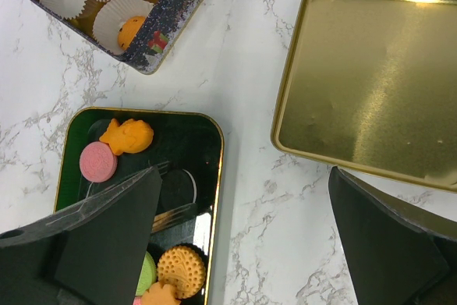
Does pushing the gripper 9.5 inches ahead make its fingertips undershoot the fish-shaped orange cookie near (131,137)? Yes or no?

no

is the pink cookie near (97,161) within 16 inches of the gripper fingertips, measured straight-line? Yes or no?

yes

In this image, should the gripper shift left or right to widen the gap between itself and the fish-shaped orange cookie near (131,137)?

right

